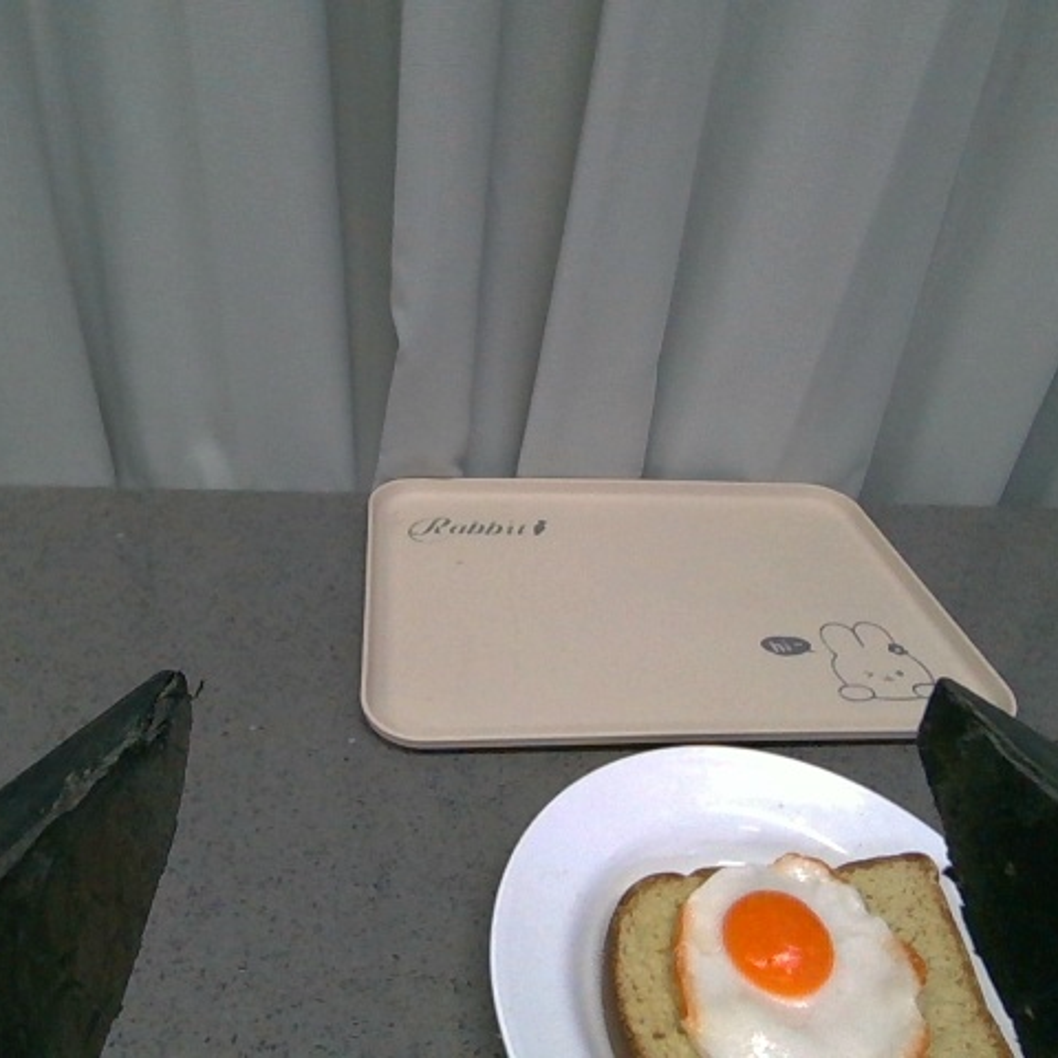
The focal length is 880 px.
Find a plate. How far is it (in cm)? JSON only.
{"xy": [691, 805], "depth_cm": 41.2}
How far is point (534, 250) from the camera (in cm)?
59.1
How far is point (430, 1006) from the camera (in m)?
0.345
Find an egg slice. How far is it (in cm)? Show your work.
Position in the image: (783, 957)
Edge pixels: (675, 955), (915, 955)
Span in the image = 915 - 675 = 240 px
Physical span: about 8.4 cm
Distance from the camera = focal length * physical span / span in the image = 880 * 8.4 / 240 = 30.8 cm
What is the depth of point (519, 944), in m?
0.338
